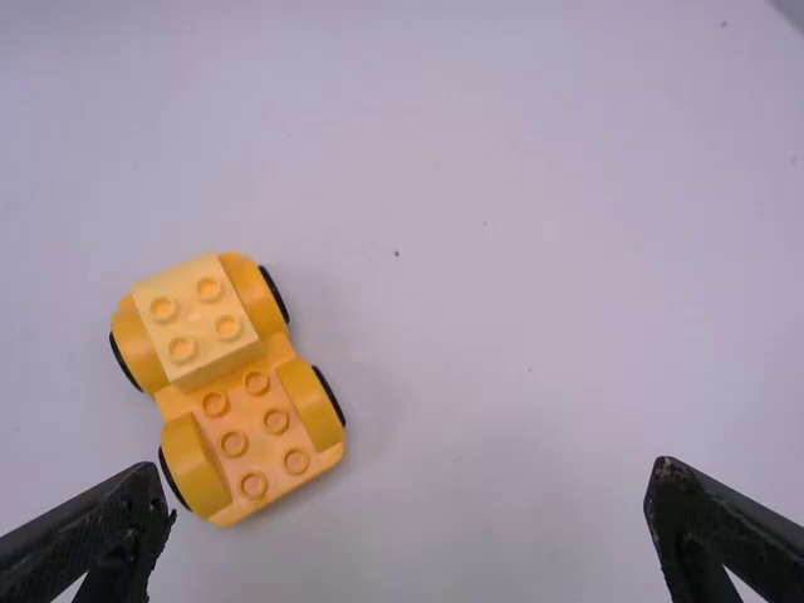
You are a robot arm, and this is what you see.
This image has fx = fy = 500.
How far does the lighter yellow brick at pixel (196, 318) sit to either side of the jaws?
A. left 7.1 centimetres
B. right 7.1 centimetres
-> A
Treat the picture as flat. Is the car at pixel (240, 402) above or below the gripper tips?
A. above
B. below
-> A
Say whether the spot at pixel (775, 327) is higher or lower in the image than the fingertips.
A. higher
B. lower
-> A
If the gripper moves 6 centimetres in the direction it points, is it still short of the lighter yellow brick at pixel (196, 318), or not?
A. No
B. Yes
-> B
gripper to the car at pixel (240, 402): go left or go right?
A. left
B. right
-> A
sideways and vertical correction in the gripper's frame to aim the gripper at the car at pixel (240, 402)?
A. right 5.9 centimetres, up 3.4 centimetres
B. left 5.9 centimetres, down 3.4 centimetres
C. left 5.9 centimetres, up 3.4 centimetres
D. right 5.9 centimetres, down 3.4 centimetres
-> B
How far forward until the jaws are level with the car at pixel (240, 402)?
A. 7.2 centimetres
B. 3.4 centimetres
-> A
